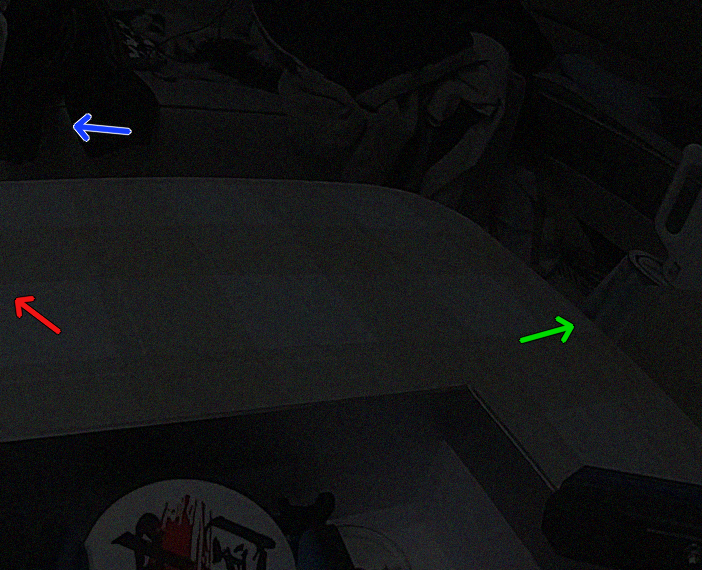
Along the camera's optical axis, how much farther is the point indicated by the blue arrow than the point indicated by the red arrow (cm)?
66.7 cm

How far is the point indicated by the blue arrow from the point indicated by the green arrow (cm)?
84.8 cm

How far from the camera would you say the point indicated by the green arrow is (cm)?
47.2 cm

